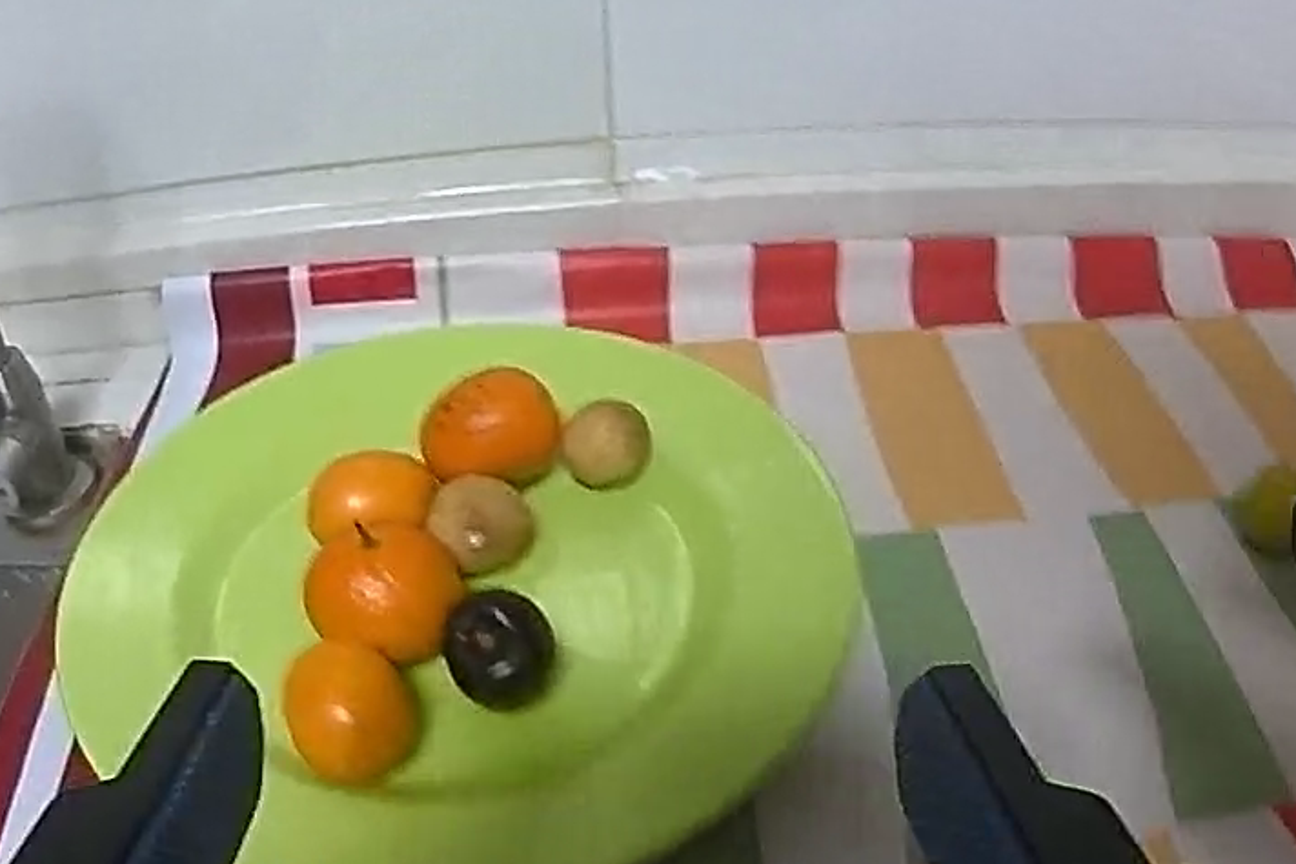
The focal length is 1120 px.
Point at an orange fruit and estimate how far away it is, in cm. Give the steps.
Position in the image: (354, 719)
Edge pixels: (315, 643), (381, 775)
Apparent span = √((381 − 315)² + (775 − 643)²) = 148 px
True span ≈ 3.5 cm
Distance from the camera = focal length × true span / apparent span = 1120 × 3.5 / 148 = 26.5 cm
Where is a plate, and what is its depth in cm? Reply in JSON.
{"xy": [698, 588], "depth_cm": 30.2}
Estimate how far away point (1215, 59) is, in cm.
40.5
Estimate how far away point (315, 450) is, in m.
0.355
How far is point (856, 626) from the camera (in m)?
0.295
